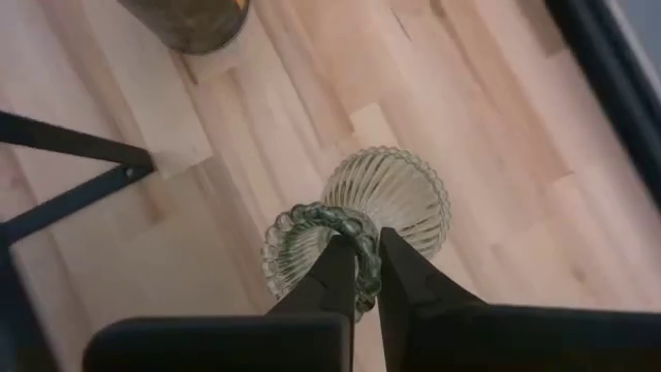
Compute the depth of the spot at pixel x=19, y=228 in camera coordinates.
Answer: 9.6 inches.
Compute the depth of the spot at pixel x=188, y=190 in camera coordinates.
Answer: 9.4 inches.
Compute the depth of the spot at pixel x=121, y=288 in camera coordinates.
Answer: 9.4 inches.
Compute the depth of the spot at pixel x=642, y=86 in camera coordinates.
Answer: 8.1 inches.
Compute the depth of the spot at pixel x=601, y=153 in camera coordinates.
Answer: 8.8 inches.
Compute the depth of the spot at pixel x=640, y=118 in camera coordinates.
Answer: 8.1 inches.
